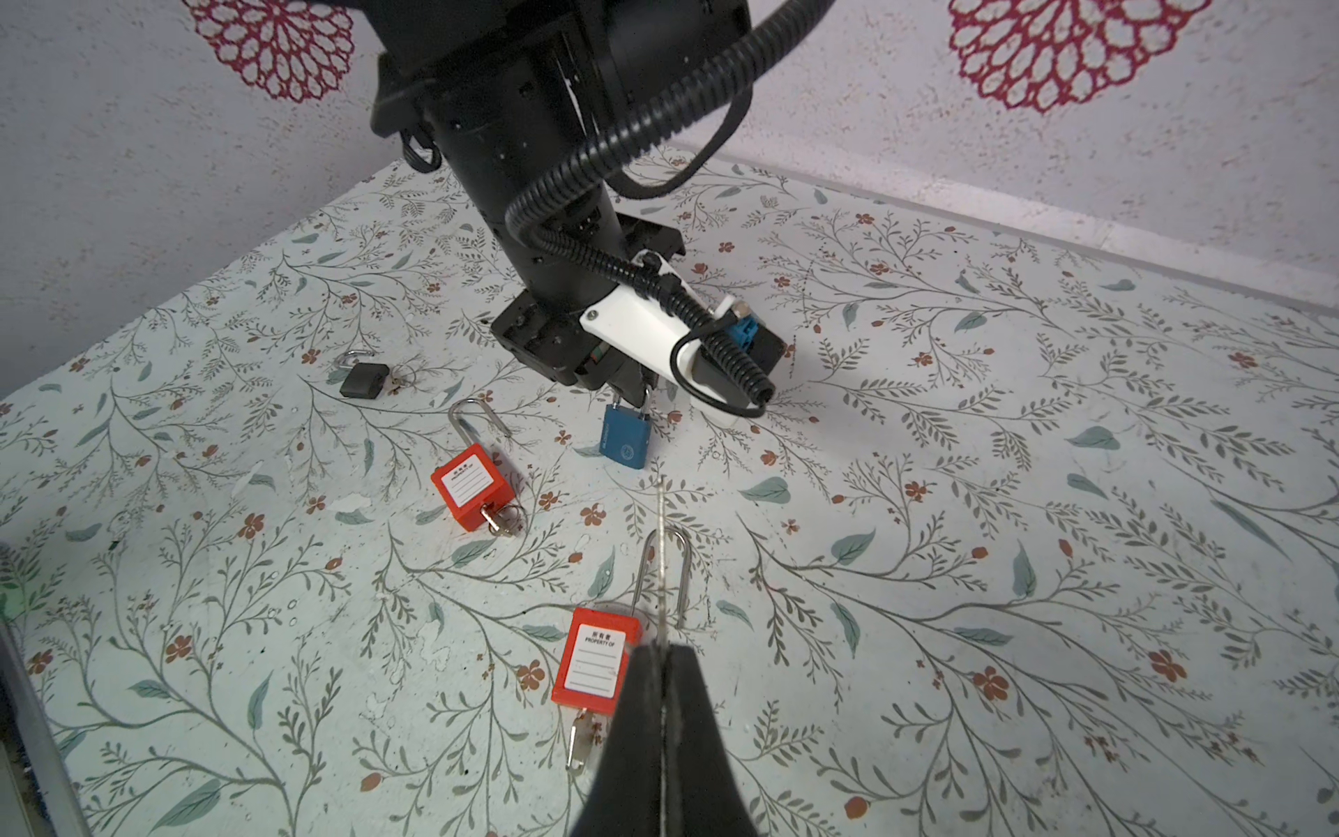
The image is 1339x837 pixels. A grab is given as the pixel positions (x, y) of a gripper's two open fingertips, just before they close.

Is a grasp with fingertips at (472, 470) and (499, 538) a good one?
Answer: No

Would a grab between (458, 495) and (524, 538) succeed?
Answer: No

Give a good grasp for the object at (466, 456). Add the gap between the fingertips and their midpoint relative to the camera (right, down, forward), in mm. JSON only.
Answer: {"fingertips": [[447, 532], [521, 474]], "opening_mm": 60, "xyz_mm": [-127, 65, 332]}

